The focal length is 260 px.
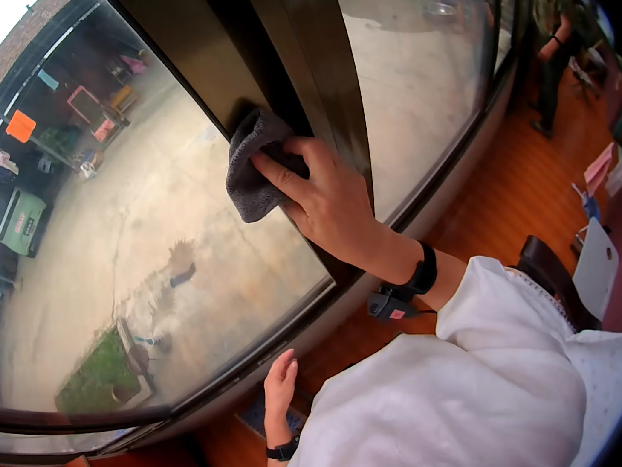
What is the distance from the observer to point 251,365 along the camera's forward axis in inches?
30.53

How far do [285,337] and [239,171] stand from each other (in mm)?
701

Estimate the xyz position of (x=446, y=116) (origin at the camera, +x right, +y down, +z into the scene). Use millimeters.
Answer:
(1106, -888, 1733)

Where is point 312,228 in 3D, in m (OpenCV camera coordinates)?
(0.002, -0.005, 0.248)

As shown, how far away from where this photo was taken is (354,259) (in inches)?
10.15

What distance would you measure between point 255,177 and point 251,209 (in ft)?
0.096

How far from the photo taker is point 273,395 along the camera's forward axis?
0.417 m

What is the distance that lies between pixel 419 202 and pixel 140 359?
7.008 ft

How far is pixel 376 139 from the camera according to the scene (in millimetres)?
2003

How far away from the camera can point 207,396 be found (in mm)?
750

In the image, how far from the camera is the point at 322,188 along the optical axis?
0.737ft

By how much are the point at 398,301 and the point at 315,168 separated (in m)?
0.184

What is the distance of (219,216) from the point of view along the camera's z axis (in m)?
2.054

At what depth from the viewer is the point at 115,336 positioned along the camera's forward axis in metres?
1.773

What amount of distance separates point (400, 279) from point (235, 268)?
5.452 ft

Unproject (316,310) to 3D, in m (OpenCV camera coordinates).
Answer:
(0.022, 0.244, 0.813)

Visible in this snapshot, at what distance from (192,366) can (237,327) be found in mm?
469

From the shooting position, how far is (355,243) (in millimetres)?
248
